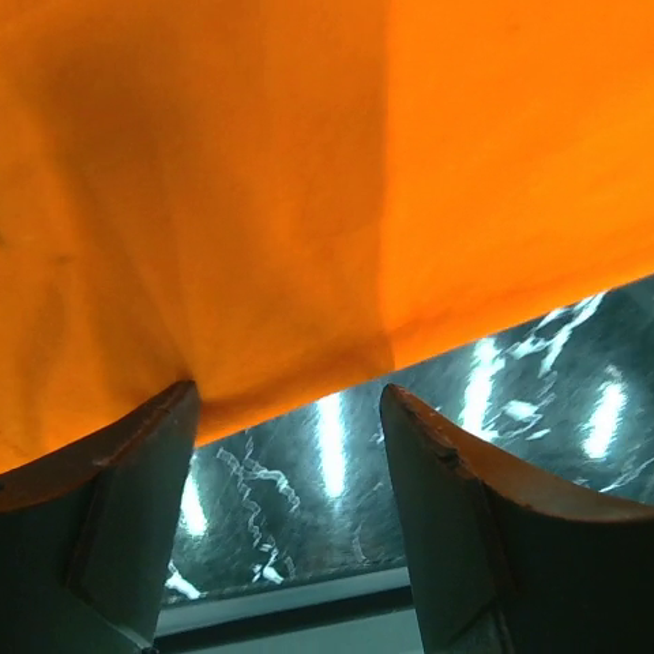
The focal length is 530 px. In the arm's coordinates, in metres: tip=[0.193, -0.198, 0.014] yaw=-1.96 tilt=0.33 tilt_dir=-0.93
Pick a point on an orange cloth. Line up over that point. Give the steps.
Orange cloth: at (277, 200)
Going straight down, the gripper lands at: (281, 385)
Offset right in the picture ≈ 0.000 m
Offset up in the picture ≈ 0.054 m
Picture right, in the arm's axes = (cos(yaw), sin(yaw)) = (cos(-1.96), sin(-1.96)) = (-0.379, -0.925)
Picture up, in the arm's axes = (-sin(yaw), cos(yaw)) = (0.925, -0.379)
Move = offset right * picture right + offset up * picture up = 0.000 * (-0.379, -0.925) + 0.054 * (0.925, -0.379) = (0.050, -0.020) m
New position = tip + move = (0.193, -0.198) + (0.050, -0.020) = (0.243, -0.218) m
Distance to move = sqrt(0.050^2 + (-0.020)^2) = 0.054 m
Lined up to begin with (within 0.02 m)? 0.054 >= 0.02, so no
